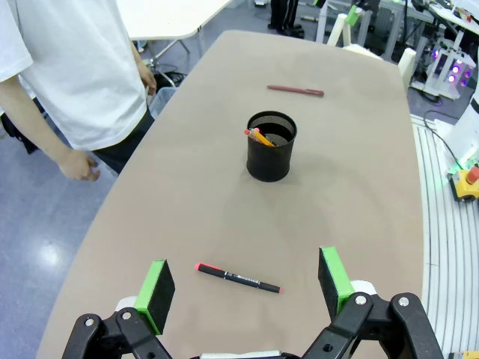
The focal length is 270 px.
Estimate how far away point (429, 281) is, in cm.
49.8
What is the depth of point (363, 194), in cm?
47.7
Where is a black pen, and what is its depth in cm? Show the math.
Location: (238, 277)
Edge pixels: (196, 265), (280, 291)
Span in the image = sqrt((280 - 196)^2 + (291 - 265)^2) = 88 px
True span: about 13.5 cm
Distance from the camera = focal length * true span / span in the image = 270 * 13.5 / 88 = 41.4 cm
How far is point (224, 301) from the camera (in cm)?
38.4
